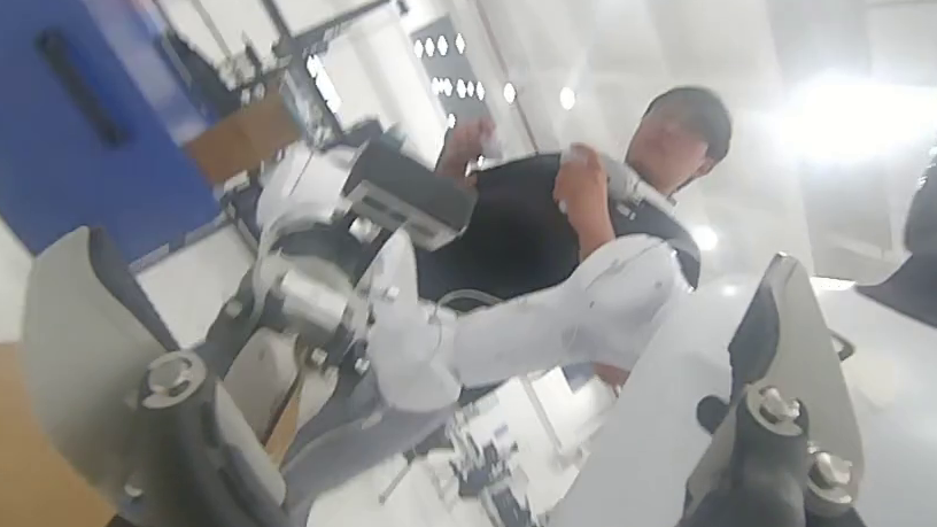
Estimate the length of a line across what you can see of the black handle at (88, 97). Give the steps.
Actual size ≈ 14.3 cm
Endpoints: (44, 31), (120, 146)
Size in the image = √((120 − 44)² + (146 − 31)²) = 138 px
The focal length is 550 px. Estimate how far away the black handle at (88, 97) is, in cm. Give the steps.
Distance from the camera = focal length × actual size ÷ size in the image = 550 × 14.3 ÷ 138 = 57.0 cm
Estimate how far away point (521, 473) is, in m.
5.700
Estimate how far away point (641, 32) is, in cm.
607.9
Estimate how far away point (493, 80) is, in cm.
754.9
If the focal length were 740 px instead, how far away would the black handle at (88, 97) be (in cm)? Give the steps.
Distance from the camera = focal length × actual size ÷ size in the image = 740 × 14.3 ÷ 138 = 76.7 cm
